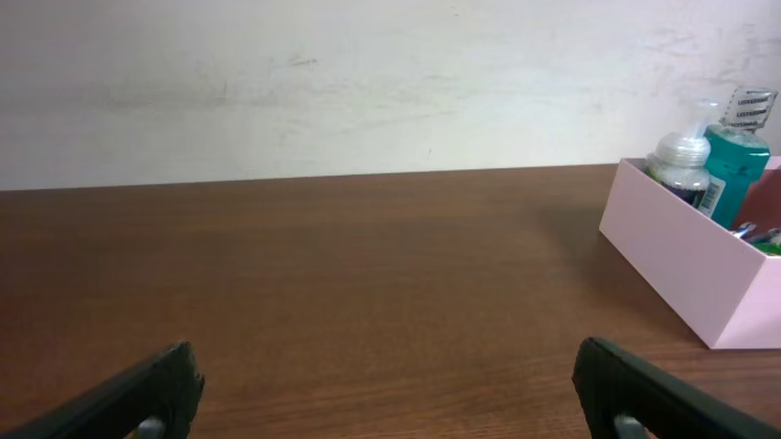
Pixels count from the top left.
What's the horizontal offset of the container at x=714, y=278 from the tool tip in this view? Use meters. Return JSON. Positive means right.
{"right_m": 0.259}
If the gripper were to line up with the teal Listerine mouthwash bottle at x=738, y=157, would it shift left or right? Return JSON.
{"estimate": "right"}
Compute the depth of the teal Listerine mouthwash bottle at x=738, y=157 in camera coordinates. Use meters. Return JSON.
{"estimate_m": 0.357}
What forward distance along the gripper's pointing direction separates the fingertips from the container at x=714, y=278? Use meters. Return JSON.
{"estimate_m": 0.191}
